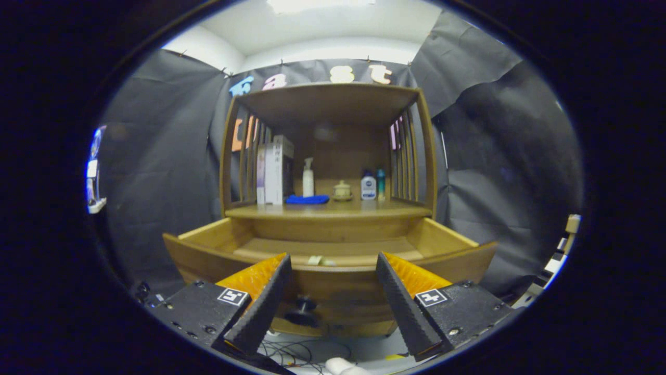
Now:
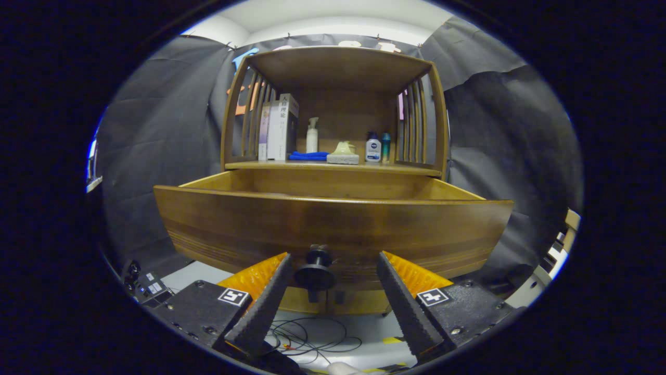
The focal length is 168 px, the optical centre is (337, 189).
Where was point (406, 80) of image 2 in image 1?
[396, 112]
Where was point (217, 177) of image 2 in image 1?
[218, 225]
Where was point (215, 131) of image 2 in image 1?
[215, 165]
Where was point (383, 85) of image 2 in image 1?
[374, 119]
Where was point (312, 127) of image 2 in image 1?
[307, 168]
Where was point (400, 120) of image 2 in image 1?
[394, 152]
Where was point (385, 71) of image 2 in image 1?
[373, 105]
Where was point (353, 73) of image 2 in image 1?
[342, 109]
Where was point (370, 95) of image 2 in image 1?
[362, 129]
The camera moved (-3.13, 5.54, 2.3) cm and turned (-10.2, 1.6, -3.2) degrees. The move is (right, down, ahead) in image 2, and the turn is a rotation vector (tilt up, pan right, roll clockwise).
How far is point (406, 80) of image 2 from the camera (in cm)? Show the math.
Match in image 1: (396, 112)
Lens distortion: too large to triangulate
Depth by eye ≈ 44.6 cm
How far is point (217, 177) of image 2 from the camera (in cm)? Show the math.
Match in image 1: (218, 225)
Lens distortion: too large to triangulate
Depth by eye ≈ 27.8 cm
